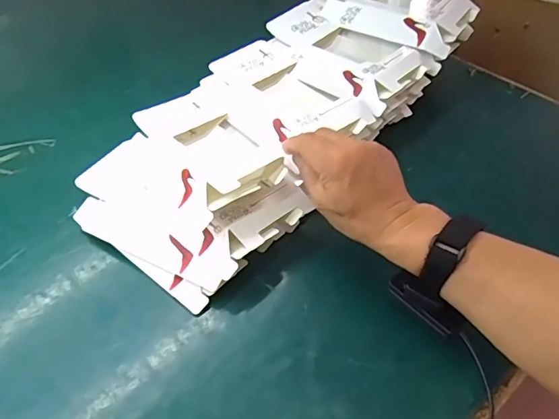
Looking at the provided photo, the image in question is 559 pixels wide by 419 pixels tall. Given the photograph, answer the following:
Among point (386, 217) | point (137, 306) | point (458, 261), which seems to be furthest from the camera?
point (137, 306)

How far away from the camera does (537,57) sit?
82.1cm

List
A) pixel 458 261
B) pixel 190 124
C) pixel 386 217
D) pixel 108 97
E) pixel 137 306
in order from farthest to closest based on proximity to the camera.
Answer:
pixel 108 97 > pixel 190 124 > pixel 137 306 > pixel 386 217 > pixel 458 261

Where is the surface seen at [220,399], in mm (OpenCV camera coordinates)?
(-49, 158, 396)

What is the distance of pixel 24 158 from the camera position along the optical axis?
23.62 inches

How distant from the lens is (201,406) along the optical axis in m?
0.392

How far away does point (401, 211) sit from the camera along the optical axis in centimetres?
41.2

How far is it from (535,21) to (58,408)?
85.5 cm

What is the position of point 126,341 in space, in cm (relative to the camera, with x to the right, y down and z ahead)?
(-14.0, 12.1, 43.6)

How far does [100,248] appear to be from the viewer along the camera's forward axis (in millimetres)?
502

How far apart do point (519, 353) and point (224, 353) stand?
0.781ft

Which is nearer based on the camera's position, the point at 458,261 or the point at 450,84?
the point at 458,261

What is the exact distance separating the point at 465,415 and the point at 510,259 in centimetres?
13.3

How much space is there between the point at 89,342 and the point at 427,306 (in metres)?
0.306

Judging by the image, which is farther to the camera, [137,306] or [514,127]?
[514,127]

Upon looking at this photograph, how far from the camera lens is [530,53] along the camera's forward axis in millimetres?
818

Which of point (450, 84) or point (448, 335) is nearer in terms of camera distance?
point (448, 335)

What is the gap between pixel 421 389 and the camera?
39.3 centimetres

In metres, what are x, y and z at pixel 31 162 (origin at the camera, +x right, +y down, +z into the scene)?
(-0.311, -0.059, 0.595)

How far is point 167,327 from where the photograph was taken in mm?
443

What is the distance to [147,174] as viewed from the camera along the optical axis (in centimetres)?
52.8

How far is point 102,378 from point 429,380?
0.279m

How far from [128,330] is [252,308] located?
0.117 m
